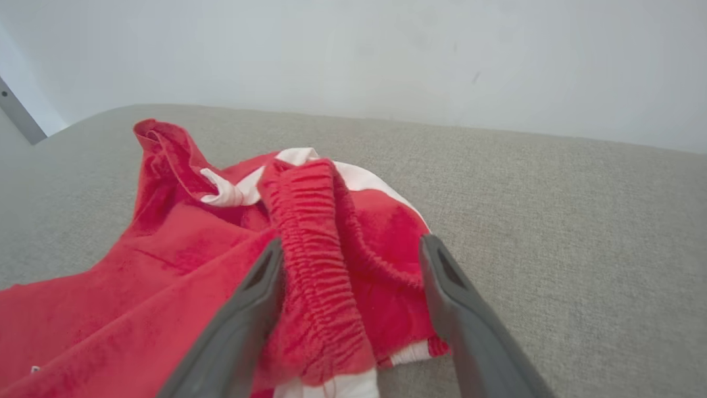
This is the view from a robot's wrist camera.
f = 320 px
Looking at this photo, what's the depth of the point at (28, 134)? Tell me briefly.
945 mm, roughly.
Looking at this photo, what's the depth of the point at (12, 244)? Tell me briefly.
260 mm, roughly.
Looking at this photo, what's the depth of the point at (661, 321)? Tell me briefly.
141 mm, roughly.
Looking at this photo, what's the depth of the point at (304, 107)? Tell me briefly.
589 mm, roughly.
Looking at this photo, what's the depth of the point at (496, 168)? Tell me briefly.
266 mm, roughly.
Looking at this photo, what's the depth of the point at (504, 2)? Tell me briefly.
395 mm, roughly.
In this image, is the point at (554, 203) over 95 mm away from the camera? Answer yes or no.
yes
